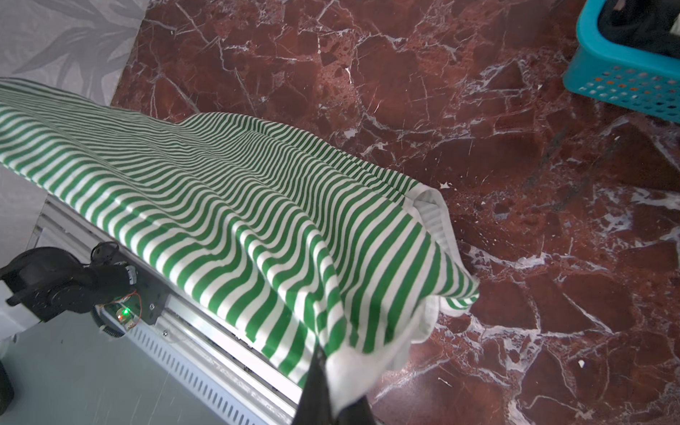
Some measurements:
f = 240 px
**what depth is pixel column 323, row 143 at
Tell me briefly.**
Its depth is about 32.9 centimetres.

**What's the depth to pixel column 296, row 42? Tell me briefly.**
It's 42.2 centimetres away.

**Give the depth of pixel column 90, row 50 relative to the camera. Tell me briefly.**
Estimated at 52.2 centimetres.

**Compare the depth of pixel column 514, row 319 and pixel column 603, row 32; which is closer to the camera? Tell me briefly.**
That would be pixel column 603, row 32.

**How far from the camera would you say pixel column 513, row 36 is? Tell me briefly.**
It's about 34.2 centimetres away.

